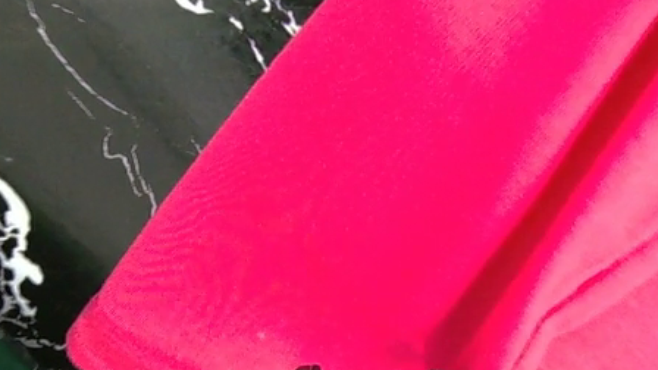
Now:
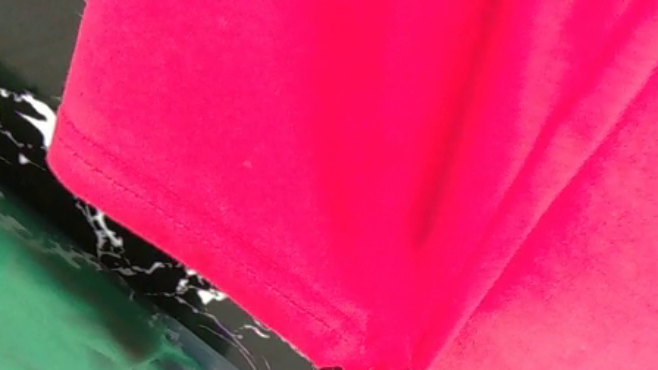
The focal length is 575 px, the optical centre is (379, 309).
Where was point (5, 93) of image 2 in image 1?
out of view
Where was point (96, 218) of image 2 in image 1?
[9, 282]
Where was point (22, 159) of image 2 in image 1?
out of view
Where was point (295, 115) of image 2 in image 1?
[286, 243]
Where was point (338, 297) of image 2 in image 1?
out of view
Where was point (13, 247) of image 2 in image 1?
out of view
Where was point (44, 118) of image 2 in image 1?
out of view
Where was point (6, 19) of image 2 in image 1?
out of view
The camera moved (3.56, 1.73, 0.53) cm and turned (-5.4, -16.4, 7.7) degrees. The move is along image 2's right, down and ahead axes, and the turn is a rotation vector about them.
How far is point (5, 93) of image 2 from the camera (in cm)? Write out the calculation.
Same point in image 1: out of view, so can't triangulate
Estimated depth ≈ 17.5 cm
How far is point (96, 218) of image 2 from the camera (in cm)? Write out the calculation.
Same point in image 1: (9, 282)
Lens distortion: small
Corrected for the turn = (9, 282) rotated by (5.4, 16.4, -7.7) degrees = (205, 268)
Shift in x = 205 - 96 = 109 px
Pixels from centre = 205 - 379 = -174 px
Depth = (focal length · move right - pixels from centre · move ahead) / shift = (575 · 3.56 - (-174) · 0.53) / 109 = (2047 - (-92.22)) / 109 = 2139.22 / 109 = 19.6 cm
